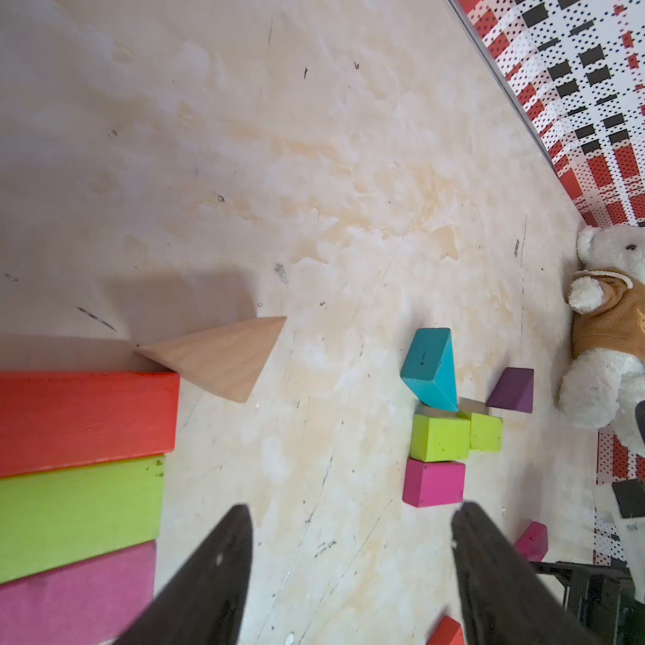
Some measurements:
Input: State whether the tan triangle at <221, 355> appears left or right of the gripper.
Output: Left!
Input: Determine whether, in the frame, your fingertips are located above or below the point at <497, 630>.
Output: In the frame, the fingertips are above the point at <497, 630>.
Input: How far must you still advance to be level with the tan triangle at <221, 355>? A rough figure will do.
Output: The tan triangle at <221, 355>: 2 inches.
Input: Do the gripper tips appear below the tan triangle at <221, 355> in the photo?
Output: Yes.
